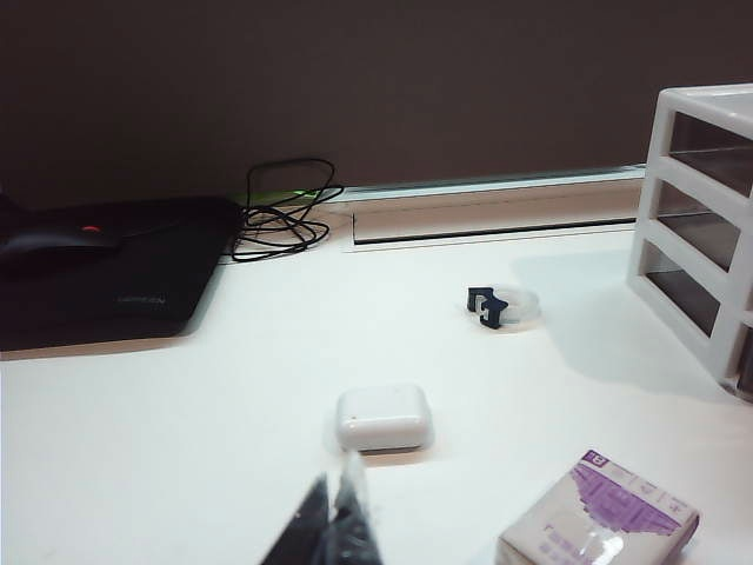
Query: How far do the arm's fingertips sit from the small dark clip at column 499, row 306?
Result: The fingertips are 33.4cm from the small dark clip at column 499, row 306.
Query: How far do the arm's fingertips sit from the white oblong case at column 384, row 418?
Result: The fingertips are 21.5cm from the white oblong case at column 384, row 418.
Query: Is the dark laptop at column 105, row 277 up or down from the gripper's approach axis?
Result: To aim directly at the dark laptop at column 105, row 277, the end effector must shift, in its own frame, down.
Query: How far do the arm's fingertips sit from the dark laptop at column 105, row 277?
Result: The fingertips are 45.0cm from the dark laptop at column 105, row 277.
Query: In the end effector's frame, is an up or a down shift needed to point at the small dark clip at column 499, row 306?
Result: To aim directly at the small dark clip at column 499, row 306, the end effector must shift, in its own frame, down.
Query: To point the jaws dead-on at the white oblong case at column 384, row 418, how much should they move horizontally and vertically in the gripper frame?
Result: In gripper coordinates, pointing the fingers straight at the white oblong case at column 384, row 418 calls for a shift of 0.6cm to the right and 13.7cm down.
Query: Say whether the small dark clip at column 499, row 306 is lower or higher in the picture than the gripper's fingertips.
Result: The small dark clip at column 499, row 306 is higher in the picture.
